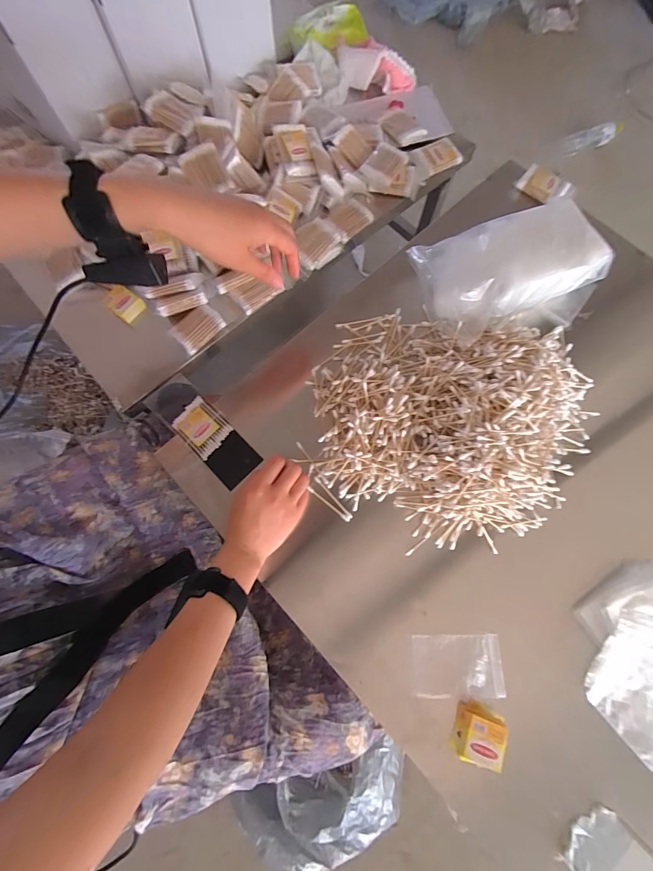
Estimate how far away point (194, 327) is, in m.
0.524
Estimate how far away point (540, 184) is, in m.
0.583
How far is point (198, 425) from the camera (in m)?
0.491
